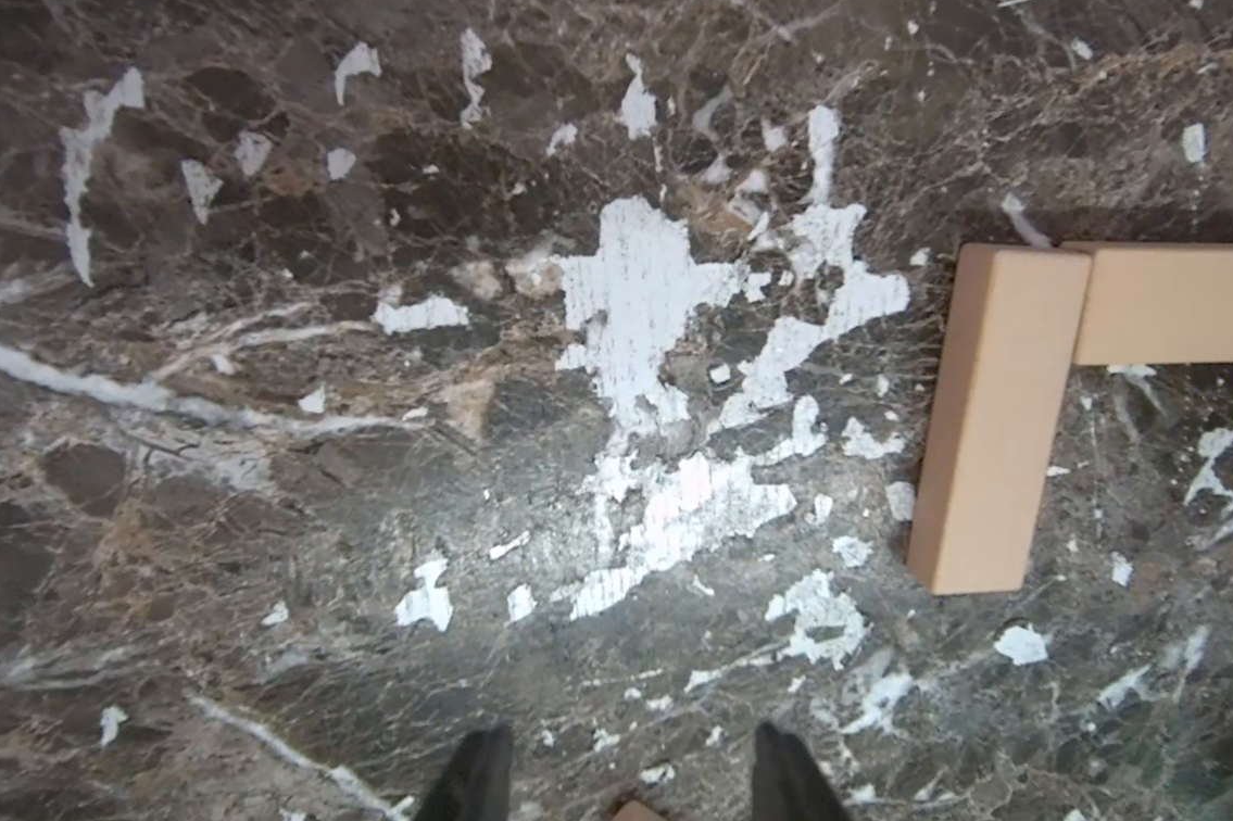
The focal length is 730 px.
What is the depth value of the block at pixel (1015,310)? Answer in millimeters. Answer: approximately 184 millimeters
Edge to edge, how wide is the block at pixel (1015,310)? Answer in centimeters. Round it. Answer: approximately 3 centimeters
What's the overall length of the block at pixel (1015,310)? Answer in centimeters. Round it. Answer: approximately 9 centimeters
